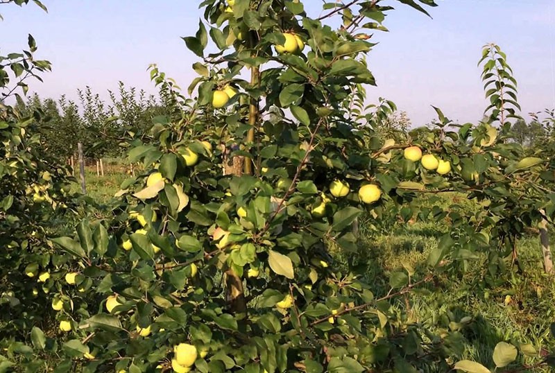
End to end, the green leaf @ (x=103, y=322) spans about twelve centimetres.
The green leaf @ (x=103, y=322) is approximately five centimetres in width.
The 3D distance between the green leaf @ (x=103, y=322) and the twig @ (x=375, y=301) comes to eighty-three centimetres.
Along the camera's viewing axis, the green leaf @ (x=103, y=322) is two hundred seven centimetres out.
The twig @ (x=375, y=301) sits two hundred nine centimetres from the camera.
